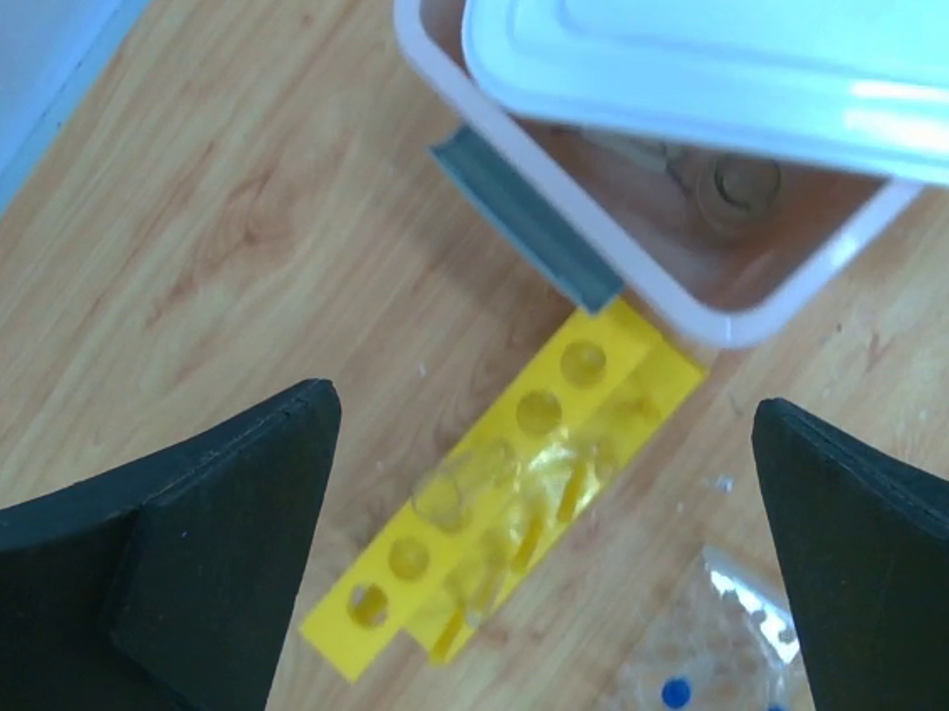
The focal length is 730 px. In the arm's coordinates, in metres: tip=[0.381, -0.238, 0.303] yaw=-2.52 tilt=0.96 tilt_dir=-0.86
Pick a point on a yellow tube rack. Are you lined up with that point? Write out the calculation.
Yellow tube rack: pixel (603, 384)
Spot straight below the gripper: (600, 387)
Gap right in the image ≈ 0.002 m
Gap up in the image ≈ 0.001 m
Image right, in the arm's axes = (cos(yaw), sin(yaw)) = (cos(-2.52), sin(-2.52)) = (-0.813, -0.582)
Image up, in the arm's axes = (-sin(yaw), cos(yaw)) = (0.582, -0.813)
Move = gap right * image right + gap up * image up = 0.002 * (-0.813, -0.582) + 0.001 * (0.582, -0.813) = (-0.001, -0.002) m
Goal = tip + move = (0.381, -0.238) + (-0.001, -0.002) = (0.380, -0.240) m
Length of the move = sqrt((-0.001)^2 + (-0.002)^2) = 0.002 m
Lined up (within 0.02 m)? 0.002 < 0.02, so yes
